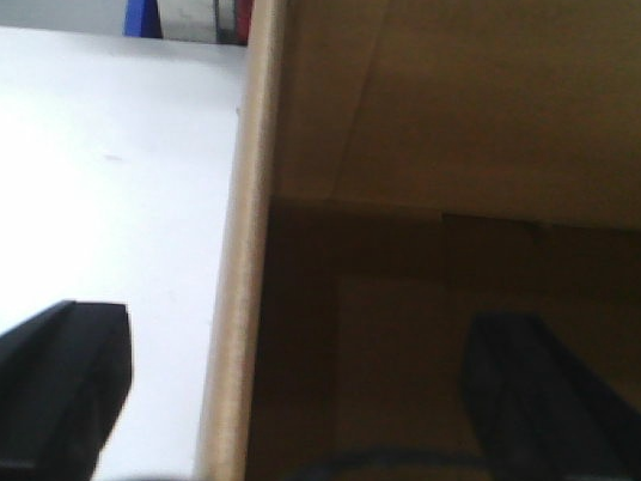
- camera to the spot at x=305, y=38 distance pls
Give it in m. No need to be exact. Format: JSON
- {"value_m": 0.29}
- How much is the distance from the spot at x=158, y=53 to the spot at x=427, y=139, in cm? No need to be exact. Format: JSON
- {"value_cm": 28}
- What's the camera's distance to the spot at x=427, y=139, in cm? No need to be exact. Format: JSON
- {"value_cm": 37}
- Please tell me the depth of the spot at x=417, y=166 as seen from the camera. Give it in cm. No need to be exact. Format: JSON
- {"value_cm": 39}
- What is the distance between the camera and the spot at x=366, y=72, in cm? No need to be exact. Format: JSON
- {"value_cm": 31}
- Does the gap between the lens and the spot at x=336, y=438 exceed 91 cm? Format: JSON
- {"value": false}
